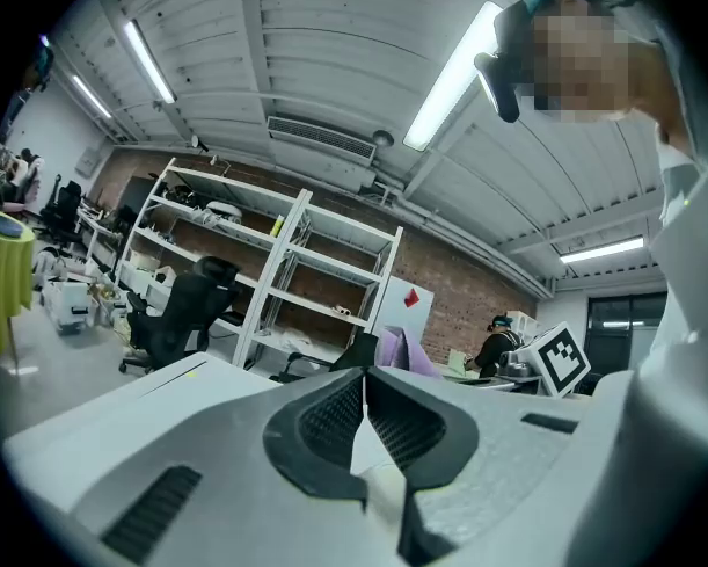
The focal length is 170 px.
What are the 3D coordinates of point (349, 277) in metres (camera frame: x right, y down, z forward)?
(-0.058, -0.072, 2.183)

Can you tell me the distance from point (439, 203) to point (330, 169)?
5.532 ft

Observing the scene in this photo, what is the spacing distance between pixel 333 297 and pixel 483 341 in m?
2.766

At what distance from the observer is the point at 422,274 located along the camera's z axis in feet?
8.337

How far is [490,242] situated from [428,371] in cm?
362.8

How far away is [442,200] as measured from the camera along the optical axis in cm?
232.4

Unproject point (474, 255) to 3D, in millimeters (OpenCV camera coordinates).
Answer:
(2078, -482, 2651)

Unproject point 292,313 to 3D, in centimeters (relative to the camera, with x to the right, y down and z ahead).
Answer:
(-77.8, 38.2, 215.9)

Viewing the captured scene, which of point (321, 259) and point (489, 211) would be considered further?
point (489, 211)

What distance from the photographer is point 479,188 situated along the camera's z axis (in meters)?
1.808

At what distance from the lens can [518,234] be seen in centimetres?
217.1

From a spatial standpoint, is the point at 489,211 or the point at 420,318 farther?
the point at 489,211

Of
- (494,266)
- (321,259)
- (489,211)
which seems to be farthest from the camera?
(494,266)

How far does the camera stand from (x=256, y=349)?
196.6 cm

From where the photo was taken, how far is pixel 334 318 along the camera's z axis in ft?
7.371

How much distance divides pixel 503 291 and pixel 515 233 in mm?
1215

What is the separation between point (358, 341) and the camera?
1.337m

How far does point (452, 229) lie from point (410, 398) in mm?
2714

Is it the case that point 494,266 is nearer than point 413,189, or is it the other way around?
point 413,189

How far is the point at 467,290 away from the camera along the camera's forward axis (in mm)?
2660

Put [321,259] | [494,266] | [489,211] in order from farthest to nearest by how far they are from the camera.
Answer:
1. [494,266]
2. [489,211]
3. [321,259]

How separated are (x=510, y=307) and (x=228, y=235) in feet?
16.702

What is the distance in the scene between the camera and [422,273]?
254.4 cm
